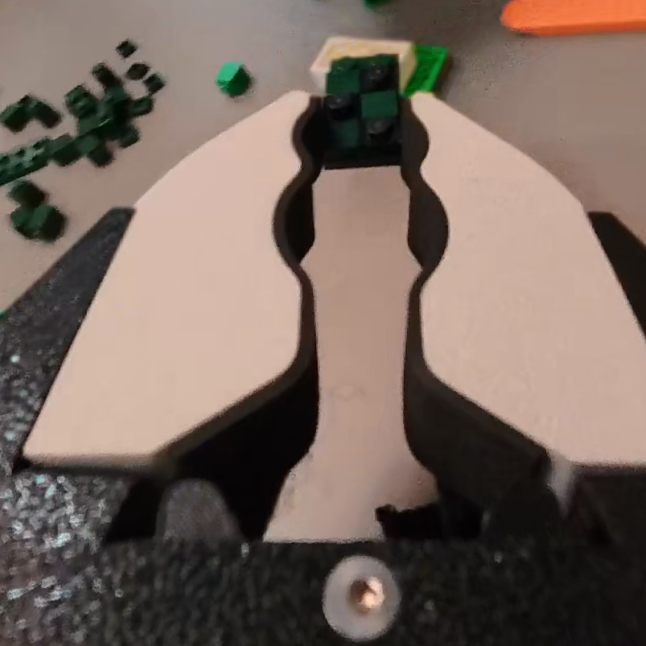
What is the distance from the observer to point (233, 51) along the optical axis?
0.830 feet

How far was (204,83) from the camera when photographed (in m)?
0.252

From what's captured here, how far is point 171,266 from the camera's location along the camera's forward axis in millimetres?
86

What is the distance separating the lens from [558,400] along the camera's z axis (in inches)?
2.85

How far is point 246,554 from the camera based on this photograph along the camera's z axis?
5.9cm

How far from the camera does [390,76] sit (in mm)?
129
